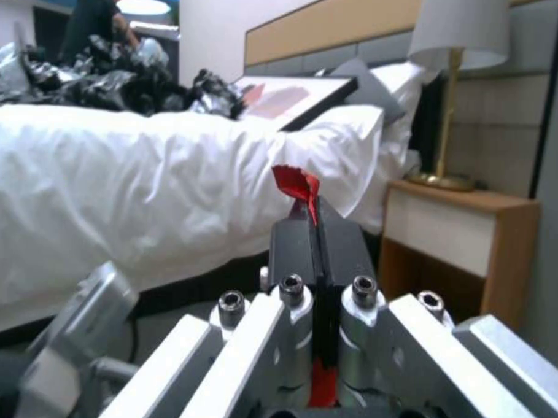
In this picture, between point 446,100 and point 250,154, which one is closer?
point 250,154

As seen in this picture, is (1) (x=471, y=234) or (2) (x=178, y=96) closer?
(1) (x=471, y=234)

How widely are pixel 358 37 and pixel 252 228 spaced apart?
48.14 inches

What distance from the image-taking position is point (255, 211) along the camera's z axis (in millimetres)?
765

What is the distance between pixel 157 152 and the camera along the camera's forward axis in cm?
64.2

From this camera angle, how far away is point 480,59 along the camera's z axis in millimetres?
1068

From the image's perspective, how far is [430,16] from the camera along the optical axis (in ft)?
3.271

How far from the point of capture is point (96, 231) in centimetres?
58.4

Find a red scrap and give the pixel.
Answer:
[297,186]

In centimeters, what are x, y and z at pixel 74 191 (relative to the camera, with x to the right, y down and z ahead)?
(-38.2, -2.5, 56.1)

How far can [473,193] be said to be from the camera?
3.519ft

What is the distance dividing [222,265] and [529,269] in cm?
110.0

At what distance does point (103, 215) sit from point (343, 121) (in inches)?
26.70

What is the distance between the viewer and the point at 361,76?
1.180 meters

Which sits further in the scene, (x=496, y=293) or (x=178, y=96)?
(x=178, y=96)

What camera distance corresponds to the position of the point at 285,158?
821mm

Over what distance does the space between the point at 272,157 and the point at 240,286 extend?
280 millimetres

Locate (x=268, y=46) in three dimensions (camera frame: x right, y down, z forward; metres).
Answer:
(-0.083, -0.953, 2.327)
